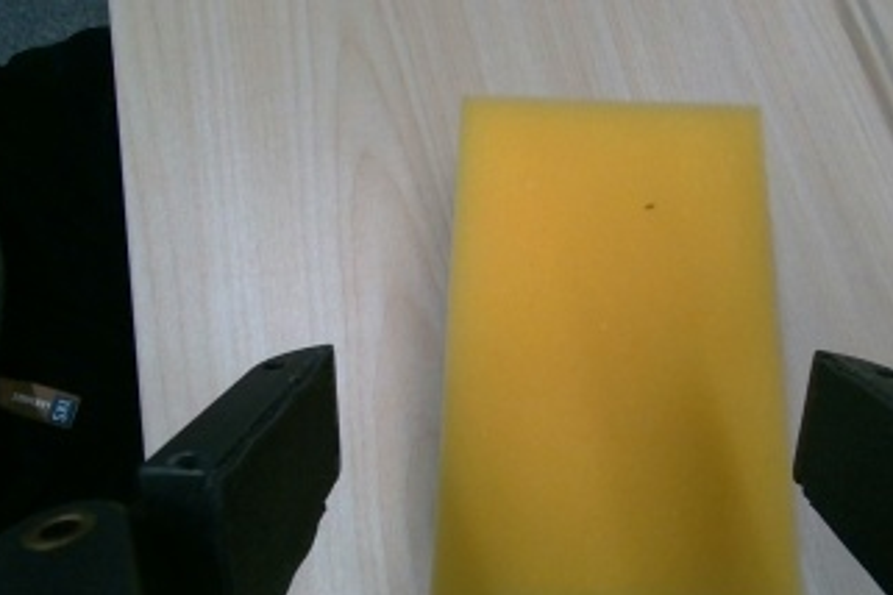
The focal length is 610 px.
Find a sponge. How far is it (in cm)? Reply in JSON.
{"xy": [613, 515], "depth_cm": 11.4}
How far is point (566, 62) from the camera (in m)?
0.181
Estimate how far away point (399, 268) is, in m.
0.164
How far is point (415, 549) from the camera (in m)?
0.145
